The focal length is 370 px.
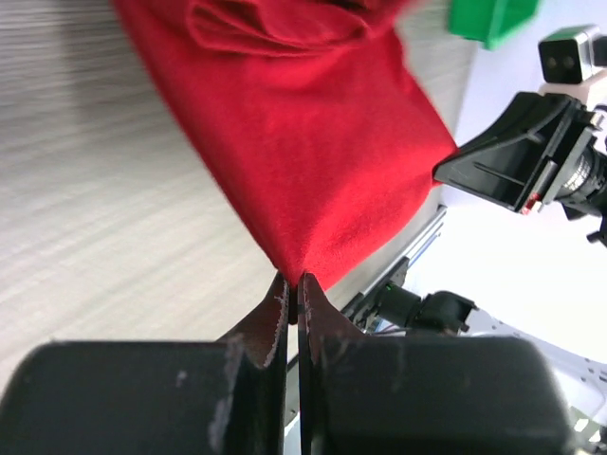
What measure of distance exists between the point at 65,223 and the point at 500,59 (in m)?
0.73

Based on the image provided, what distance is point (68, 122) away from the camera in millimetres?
171

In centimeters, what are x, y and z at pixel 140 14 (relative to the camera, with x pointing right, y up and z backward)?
(-7.1, 9.4, -16.1)

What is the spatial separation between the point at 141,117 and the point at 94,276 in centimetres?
9.3

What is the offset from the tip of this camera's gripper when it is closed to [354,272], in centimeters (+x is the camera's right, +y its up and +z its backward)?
(7.4, -4.3, -38.2)

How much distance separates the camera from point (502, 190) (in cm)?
32.4

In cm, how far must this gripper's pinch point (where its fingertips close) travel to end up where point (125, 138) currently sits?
12.2

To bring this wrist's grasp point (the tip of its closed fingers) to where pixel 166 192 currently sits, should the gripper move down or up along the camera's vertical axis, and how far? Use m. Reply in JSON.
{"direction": "up", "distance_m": 0.041}

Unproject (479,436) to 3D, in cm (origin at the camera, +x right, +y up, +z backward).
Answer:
(1.4, -1.6, -2.9)

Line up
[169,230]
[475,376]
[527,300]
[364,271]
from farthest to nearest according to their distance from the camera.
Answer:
[527,300] → [364,271] → [169,230] → [475,376]

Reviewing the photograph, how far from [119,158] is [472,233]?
794 millimetres

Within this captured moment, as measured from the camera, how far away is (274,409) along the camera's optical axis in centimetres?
5.7

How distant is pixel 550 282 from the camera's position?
2.534 feet

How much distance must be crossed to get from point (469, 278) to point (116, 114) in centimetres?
86.7

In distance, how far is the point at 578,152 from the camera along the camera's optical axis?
0.30 metres

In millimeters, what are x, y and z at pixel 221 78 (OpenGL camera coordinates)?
(-40, 73, -179)

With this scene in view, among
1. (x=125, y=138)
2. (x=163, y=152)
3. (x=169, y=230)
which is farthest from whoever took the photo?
(x=169, y=230)

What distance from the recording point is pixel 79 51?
0.16 metres

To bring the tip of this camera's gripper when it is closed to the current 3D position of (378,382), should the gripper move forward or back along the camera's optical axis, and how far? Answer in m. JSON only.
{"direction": "back", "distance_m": 0.118}

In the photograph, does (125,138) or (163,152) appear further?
(163,152)

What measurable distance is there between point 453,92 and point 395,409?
0.66 metres

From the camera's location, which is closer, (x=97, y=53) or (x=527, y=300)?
(x=97, y=53)

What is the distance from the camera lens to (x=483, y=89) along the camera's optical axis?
0.69m

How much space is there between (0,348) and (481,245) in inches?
33.48

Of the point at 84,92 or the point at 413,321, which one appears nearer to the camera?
the point at 84,92

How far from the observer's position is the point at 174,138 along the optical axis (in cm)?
21.9

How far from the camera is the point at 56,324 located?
20.0 cm
